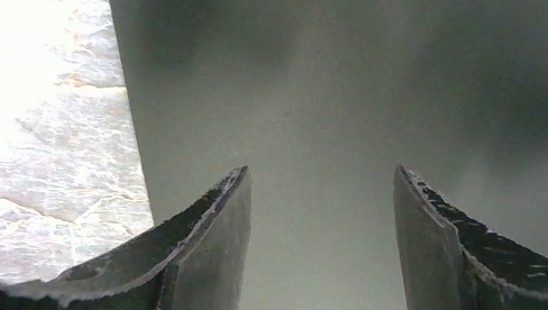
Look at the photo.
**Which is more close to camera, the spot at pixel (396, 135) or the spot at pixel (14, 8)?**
Should be the spot at pixel (14, 8).

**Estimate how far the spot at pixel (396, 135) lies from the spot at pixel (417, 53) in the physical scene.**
I'd say 40 millimetres.

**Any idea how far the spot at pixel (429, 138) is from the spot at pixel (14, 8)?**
About 179 millimetres, straight-line.

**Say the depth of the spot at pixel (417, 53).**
Close to 211 millimetres.

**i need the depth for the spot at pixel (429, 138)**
Maybe 233 millimetres.

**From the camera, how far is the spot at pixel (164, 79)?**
The spot at pixel (164, 79) sits about 187 millimetres away.

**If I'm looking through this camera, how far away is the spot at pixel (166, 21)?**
Roughly 178 millimetres from the viewpoint.

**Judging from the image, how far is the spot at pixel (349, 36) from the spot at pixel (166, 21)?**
Close to 73 millimetres.

